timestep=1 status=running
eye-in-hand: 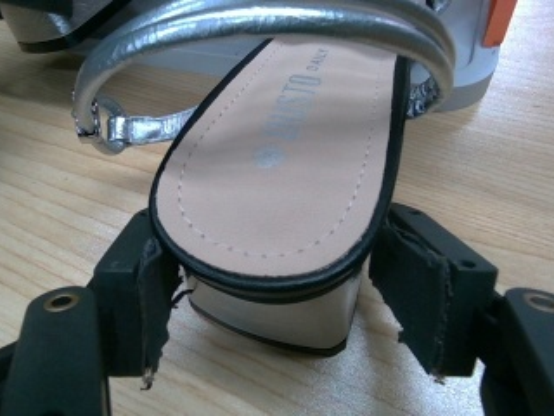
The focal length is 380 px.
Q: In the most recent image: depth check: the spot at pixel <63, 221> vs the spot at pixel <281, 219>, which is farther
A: the spot at pixel <63, 221>
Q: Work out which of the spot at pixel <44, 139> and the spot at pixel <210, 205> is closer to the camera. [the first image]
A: the spot at pixel <210, 205>
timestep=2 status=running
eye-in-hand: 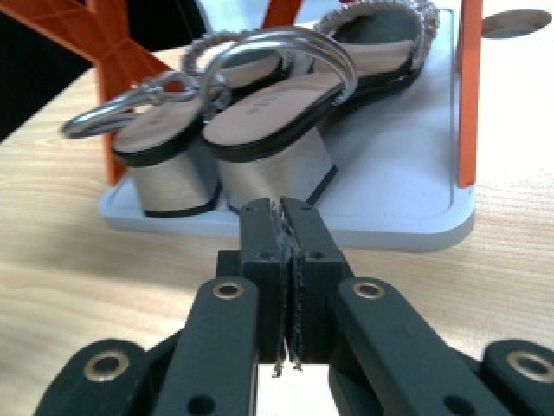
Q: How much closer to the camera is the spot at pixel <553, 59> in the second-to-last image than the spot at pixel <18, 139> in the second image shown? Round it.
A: 27 centimetres
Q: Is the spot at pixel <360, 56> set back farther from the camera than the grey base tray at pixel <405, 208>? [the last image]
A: yes
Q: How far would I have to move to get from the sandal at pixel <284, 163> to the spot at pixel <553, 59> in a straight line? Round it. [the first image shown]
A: 16 centimetres
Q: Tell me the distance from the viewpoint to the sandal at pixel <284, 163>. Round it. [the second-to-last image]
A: 8 centimetres
